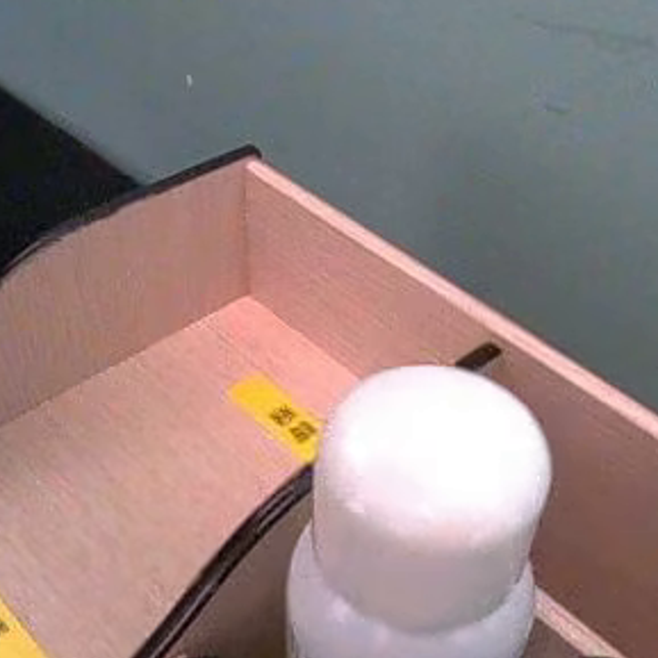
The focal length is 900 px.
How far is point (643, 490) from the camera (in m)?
0.22
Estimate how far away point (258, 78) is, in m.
0.41
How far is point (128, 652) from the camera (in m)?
0.22
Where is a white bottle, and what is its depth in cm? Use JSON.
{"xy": [413, 595], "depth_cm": 13.1}
